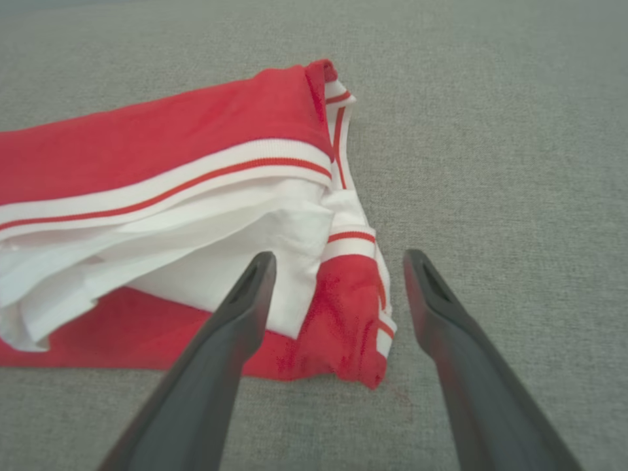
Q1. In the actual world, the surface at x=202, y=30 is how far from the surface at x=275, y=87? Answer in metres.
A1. 0.176

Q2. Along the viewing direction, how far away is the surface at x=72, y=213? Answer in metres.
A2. 0.139

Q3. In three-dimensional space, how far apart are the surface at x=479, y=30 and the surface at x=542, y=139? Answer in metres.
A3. 0.125

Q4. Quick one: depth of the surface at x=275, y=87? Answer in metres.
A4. 0.147

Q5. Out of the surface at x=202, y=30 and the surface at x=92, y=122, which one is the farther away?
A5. surface at x=202, y=30

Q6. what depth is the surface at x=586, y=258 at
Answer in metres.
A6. 0.147

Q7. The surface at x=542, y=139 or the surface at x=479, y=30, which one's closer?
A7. surface at x=542, y=139

